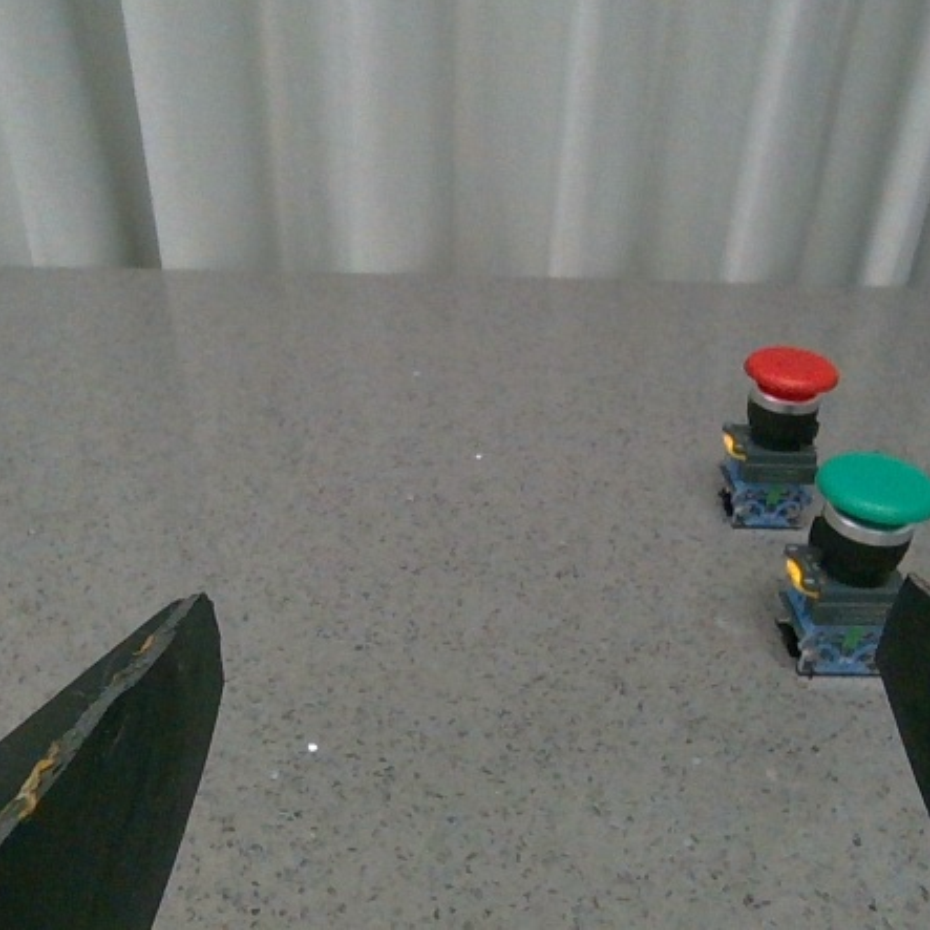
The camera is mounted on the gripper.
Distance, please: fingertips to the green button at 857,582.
22.0 centimetres

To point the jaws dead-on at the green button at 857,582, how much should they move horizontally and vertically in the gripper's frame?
12.4 centimetres right and 11.6 centimetres down

